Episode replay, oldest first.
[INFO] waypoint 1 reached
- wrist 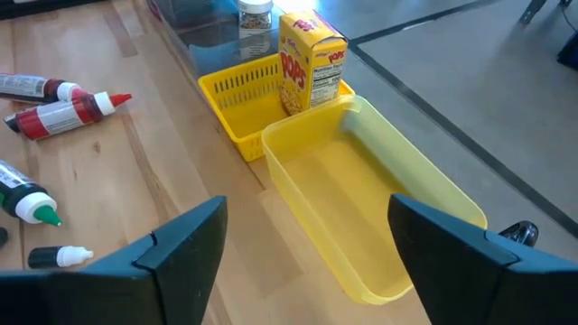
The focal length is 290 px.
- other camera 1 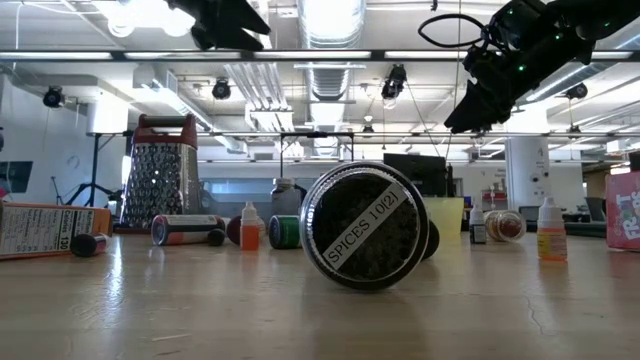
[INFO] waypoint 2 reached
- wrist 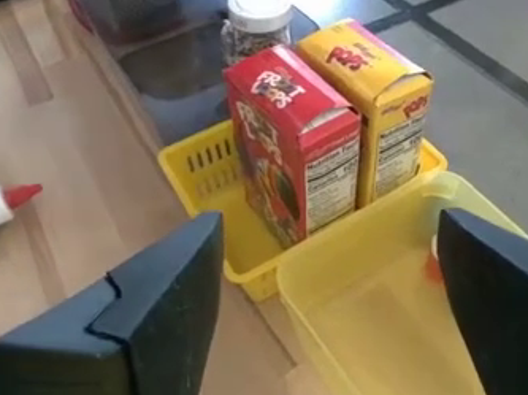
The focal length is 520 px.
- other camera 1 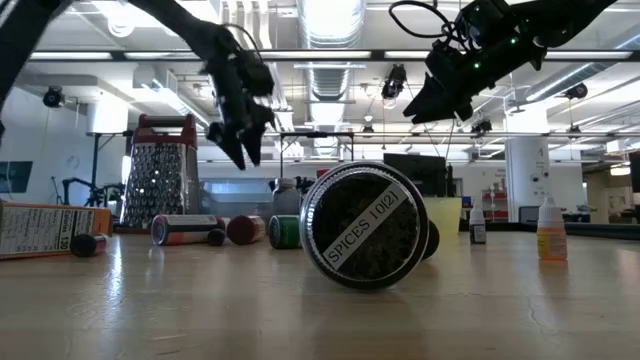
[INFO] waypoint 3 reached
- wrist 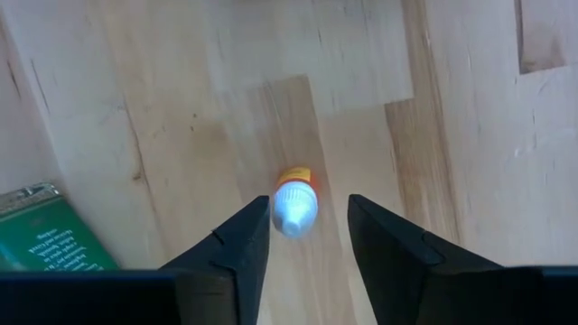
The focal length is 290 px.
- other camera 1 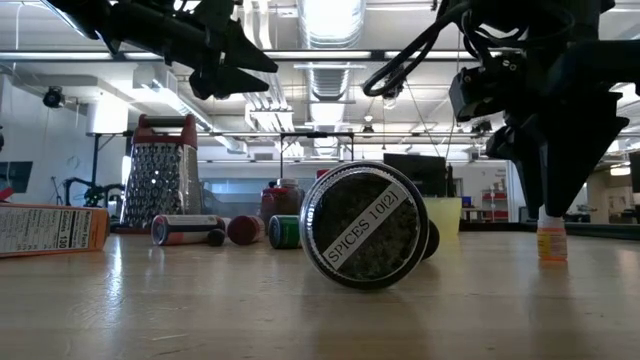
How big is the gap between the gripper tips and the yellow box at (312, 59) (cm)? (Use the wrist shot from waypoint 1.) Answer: 21 cm.
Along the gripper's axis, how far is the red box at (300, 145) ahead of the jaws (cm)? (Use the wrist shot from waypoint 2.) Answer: 14 cm.
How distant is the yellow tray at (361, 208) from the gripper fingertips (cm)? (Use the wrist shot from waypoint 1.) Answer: 22 cm.
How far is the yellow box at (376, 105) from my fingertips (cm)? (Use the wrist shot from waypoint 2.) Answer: 16 cm.
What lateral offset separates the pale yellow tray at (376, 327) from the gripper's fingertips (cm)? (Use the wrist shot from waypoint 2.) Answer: Right 4 cm.
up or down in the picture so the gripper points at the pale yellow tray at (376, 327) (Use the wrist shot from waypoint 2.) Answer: Down.
